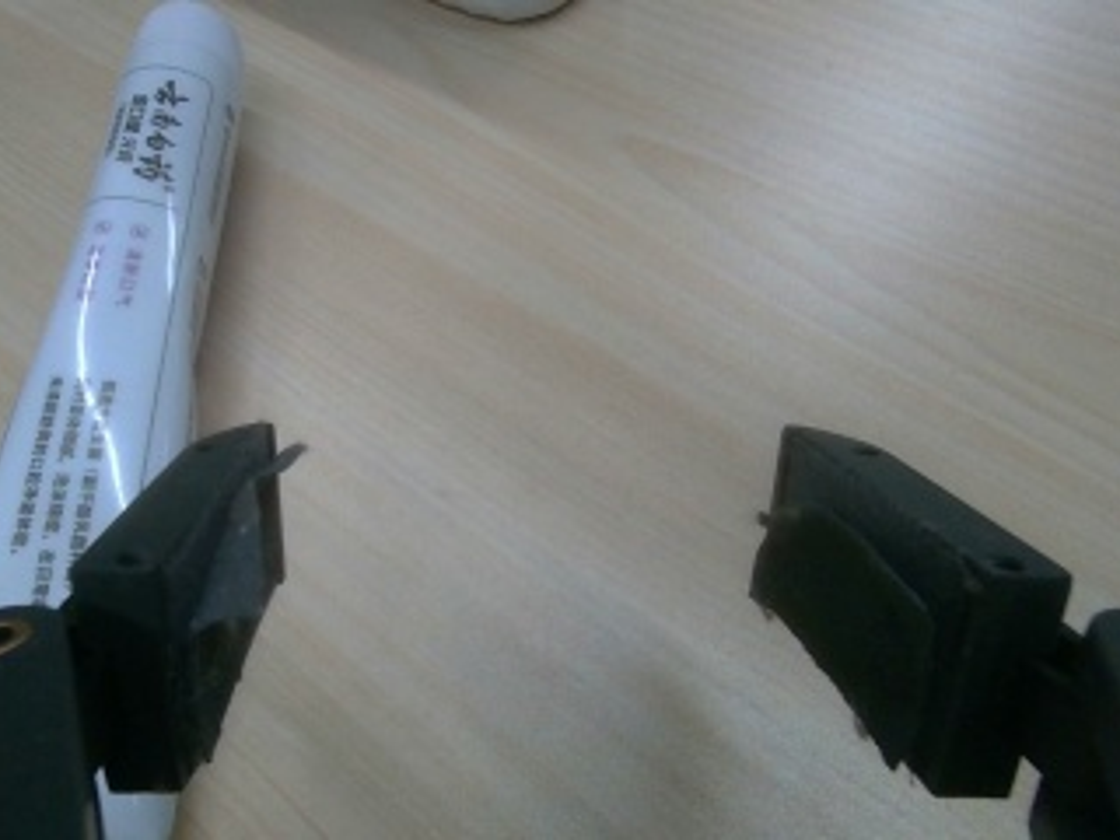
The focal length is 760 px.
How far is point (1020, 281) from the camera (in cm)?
17.8
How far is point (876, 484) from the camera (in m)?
0.08
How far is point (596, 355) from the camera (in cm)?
16.9
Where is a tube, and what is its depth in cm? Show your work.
Pixel: (103, 425)
Opposite edges: (50, 315), (192, 366)
Span in pixels = √((192 - 50)² + (366 - 315)²) = 151 px
Physical span ≈ 2.7 cm
Distance from the camera = focal length × physical span / span in pixels = 760 × 2.7 / 151 = 13.6 cm
